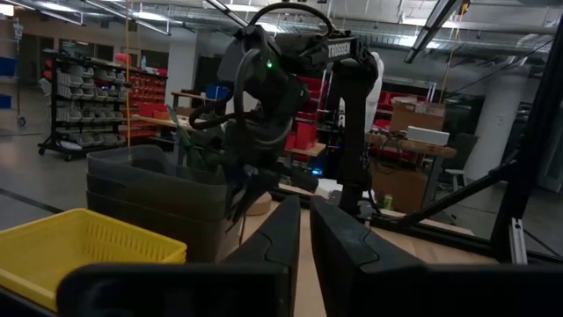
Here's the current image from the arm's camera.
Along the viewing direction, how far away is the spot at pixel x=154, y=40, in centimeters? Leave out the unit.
505.4
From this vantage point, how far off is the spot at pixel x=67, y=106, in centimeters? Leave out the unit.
365.4
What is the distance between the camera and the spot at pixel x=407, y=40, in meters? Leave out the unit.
4.514
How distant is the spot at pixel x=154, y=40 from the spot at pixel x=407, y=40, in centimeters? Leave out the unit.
433.3
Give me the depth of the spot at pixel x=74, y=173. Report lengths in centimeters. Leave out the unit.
327.0
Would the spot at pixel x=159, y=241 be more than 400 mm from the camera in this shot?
No
